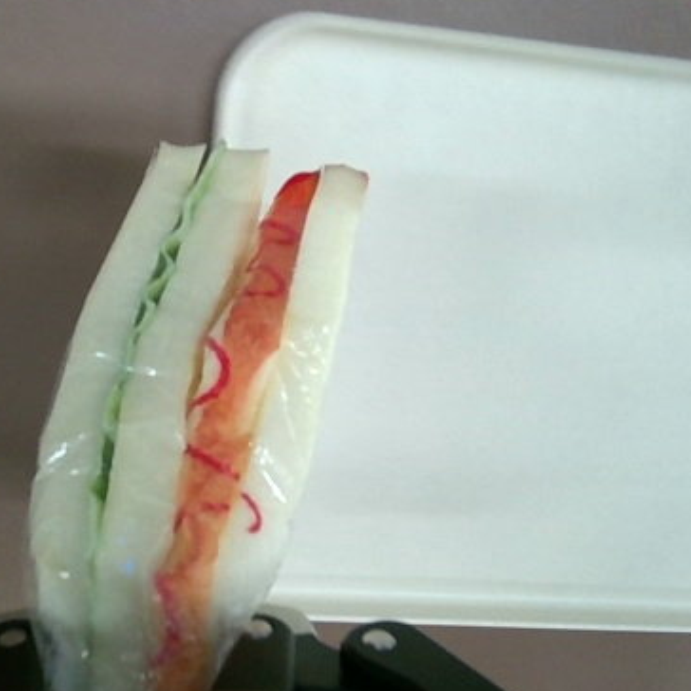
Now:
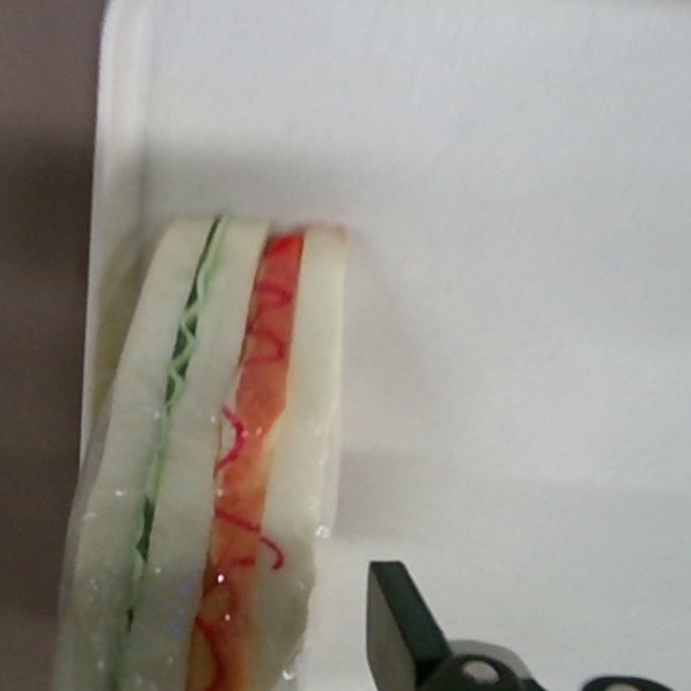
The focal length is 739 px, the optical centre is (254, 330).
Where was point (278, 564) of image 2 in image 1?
moved
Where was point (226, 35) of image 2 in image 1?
[303, 97]
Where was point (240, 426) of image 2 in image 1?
moved
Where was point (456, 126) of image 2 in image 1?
[452, 156]
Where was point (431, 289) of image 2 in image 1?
[434, 265]
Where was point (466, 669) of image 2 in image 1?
on the gripper
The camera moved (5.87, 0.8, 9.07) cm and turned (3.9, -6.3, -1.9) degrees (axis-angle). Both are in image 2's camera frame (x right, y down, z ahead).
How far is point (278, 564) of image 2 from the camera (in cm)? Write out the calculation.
Match in image 1: it moved, so can't triangulate
Depth by eye ≈ 13.9 cm
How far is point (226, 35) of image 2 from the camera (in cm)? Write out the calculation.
Match in image 1: (303, 97)
Lens distortion: small
Without the rotation = (303, 97) rotated by (-3.9, 6.3, 1.9) degrees = (391, 152)
Disparity in x = 391 - 226 = 165 px
Pixels from centre = 391 - 254 = 137 px
Depth = (focal length · move right - pixels from centre · move ahead) / disparity = (739 · 5.87 - 137 · 9.07) / 165 = (4337.93 - 1242.59) / 165 = 3095.34 / 165 = 18.8 cm
